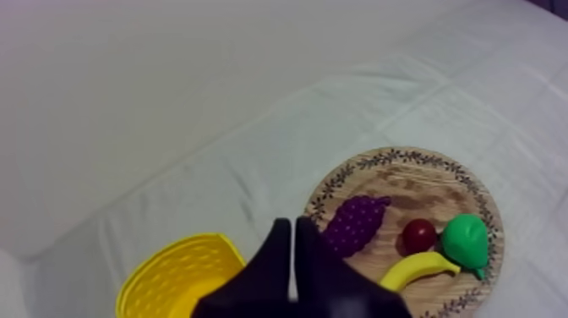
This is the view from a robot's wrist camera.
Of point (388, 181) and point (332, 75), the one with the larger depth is point (332, 75).
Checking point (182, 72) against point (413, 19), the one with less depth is point (182, 72).
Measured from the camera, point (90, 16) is 42.1 cm away.
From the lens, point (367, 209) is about 45.9 cm away.
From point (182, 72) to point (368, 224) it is 41.4 cm.
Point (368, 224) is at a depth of 45.2 cm.
